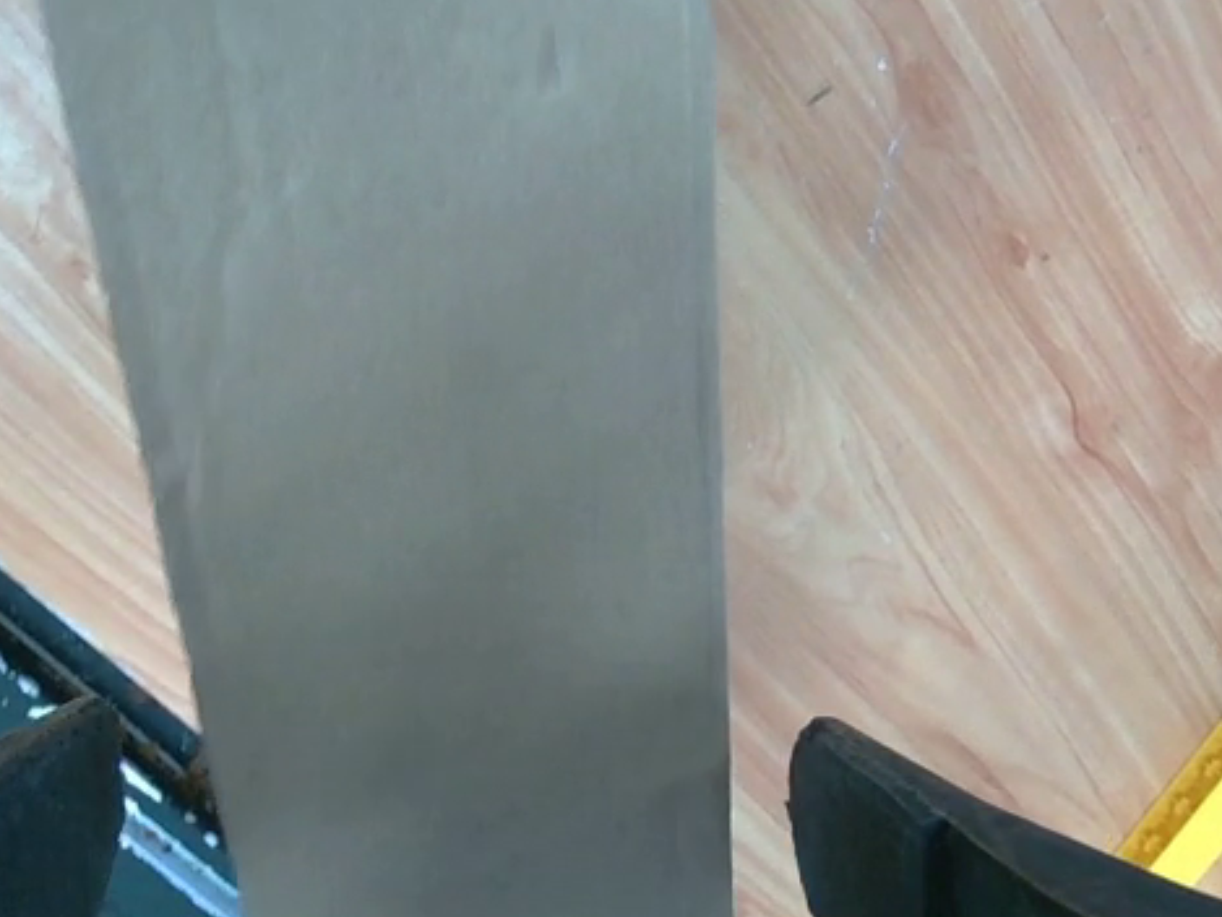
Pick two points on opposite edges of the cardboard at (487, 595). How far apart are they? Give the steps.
True size ≈ 5.9 cm
Edge pixels: (177, 603), (724, 590)
Apparent size = √((724 - 177)² + (603 - 590)²) = 547 px
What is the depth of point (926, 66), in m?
0.282
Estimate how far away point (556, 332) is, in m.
0.111
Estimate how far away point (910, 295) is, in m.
0.303
